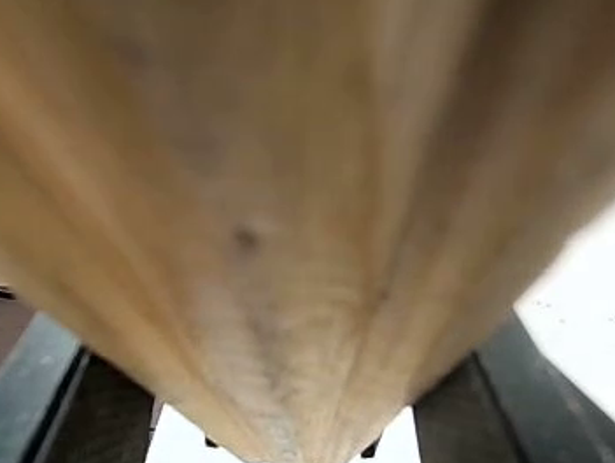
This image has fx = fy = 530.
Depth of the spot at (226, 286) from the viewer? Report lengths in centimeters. I'd say 4.8 centimeters.
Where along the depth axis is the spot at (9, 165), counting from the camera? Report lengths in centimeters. Its depth is about 4.1 centimeters.
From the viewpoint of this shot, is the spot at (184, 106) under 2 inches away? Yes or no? Yes.
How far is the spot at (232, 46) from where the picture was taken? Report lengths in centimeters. 3.7 centimeters from the camera.
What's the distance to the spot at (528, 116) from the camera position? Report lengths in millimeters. 42 millimeters or so.
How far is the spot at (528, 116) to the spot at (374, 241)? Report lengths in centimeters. Around 1.5 centimeters, point to point.
